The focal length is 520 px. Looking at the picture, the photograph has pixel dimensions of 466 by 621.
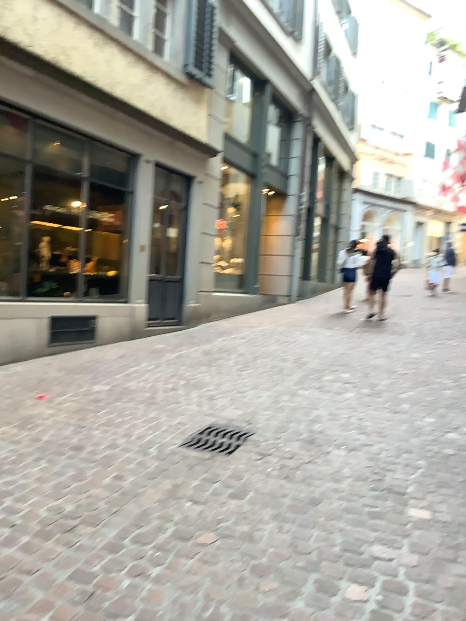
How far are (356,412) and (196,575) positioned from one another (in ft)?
7.77

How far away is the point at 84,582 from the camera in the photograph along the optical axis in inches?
77.9

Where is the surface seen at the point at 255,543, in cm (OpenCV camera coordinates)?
(10, 104, 225)

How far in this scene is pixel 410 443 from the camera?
3.49m

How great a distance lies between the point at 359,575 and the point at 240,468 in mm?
1072

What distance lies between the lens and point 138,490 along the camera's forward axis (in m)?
2.72

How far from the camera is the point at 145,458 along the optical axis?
3115 mm

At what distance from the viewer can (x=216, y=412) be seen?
402cm

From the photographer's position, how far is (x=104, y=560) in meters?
2.12

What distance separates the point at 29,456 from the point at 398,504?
2092 mm

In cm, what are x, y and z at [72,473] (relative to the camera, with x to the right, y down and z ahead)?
(-89, 94, 288)

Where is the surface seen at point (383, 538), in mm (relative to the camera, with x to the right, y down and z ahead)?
(677, 1051, 2314)

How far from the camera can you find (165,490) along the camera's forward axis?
2.72 metres

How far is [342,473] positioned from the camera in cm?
298

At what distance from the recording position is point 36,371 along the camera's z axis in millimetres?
4910
